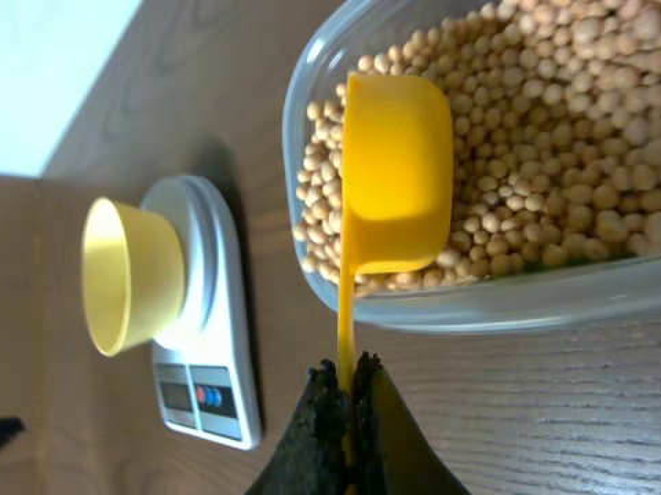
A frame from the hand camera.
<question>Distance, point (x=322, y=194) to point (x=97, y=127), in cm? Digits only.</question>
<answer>61.0</answer>
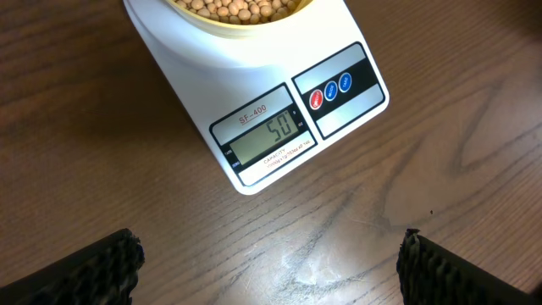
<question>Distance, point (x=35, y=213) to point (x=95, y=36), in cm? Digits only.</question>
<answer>13.7</answer>
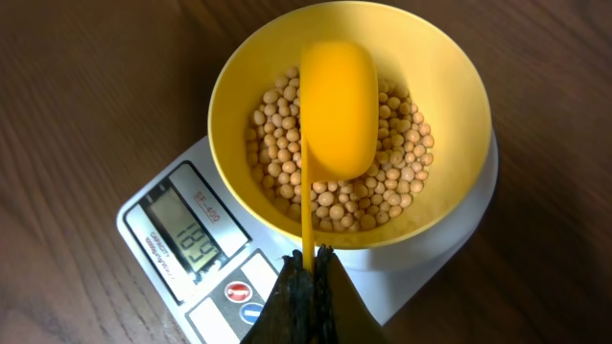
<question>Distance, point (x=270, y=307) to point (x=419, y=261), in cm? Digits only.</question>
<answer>11.1</answer>
